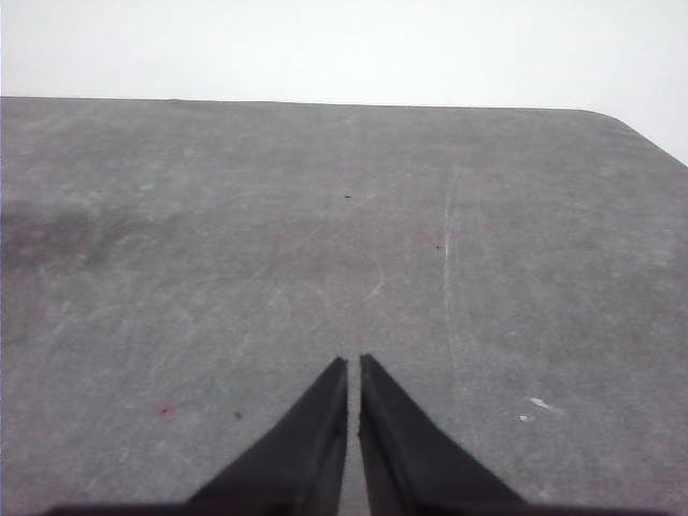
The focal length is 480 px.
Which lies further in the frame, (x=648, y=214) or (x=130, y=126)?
(x=130, y=126)

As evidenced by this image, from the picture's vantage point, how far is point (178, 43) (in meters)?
0.645

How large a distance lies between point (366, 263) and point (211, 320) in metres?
0.119

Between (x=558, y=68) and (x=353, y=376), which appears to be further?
(x=558, y=68)

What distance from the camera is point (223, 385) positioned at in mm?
260

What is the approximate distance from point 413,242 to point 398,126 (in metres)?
0.280

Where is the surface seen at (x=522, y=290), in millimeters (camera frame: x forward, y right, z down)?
(339, 118, 24)

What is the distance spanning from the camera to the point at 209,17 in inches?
24.76

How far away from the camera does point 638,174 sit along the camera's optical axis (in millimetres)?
516

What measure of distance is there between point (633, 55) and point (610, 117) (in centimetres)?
8.3

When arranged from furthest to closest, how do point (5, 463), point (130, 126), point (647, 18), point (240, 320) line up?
point (647, 18) → point (130, 126) → point (240, 320) → point (5, 463)

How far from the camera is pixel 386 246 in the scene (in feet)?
1.250

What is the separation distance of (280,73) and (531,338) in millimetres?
518

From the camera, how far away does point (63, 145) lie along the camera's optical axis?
52.7cm

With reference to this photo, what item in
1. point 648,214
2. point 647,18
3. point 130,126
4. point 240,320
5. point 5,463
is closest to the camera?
point 5,463

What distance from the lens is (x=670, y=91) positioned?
0.681 m

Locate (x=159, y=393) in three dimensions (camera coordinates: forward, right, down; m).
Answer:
(0.255, -0.101, 0.072)

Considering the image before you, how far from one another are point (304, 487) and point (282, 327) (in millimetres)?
233

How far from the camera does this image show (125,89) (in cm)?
67.6

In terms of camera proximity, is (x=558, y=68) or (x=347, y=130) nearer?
(x=347, y=130)

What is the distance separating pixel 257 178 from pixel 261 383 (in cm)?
26.1

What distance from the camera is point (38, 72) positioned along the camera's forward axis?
0.662m

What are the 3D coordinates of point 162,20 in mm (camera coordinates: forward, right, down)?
(631, -246, -304)
